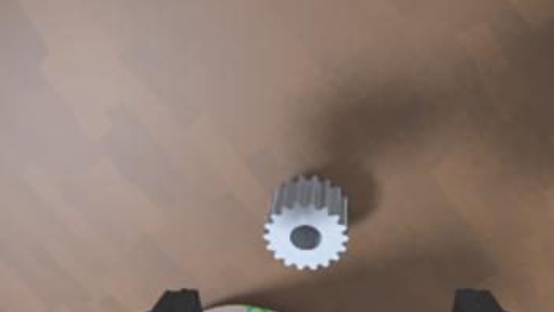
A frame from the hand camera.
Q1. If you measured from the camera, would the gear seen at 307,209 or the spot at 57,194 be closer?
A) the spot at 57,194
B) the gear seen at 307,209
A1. B

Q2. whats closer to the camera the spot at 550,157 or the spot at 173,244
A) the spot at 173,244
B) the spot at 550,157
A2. B

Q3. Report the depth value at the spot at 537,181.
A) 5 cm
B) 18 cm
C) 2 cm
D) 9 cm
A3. B

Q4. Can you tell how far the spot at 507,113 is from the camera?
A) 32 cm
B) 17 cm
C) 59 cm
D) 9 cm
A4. B

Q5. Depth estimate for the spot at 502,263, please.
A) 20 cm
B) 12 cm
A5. A

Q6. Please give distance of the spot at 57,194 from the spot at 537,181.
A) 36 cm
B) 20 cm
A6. B

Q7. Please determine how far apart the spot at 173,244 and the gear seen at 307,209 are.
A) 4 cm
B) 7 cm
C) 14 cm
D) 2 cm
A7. B

